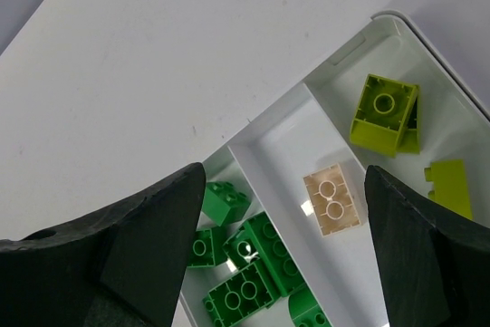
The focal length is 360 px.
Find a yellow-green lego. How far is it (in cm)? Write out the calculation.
Position in the image: (446, 175)
Endpoints: (428, 194), (467, 188)
Size in pixels = √((467 - 428)² + (194 - 188)²) = 39 px
Physical size ≈ 2.4 cm
Depth = focal length · physical size / size in pixels = 360 · 2.4 / 39 = 22.2 cm
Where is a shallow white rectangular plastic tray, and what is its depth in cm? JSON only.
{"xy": [300, 137], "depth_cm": 29.7}
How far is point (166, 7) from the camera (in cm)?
37.5
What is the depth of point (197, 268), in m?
0.312
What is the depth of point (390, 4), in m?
0.282
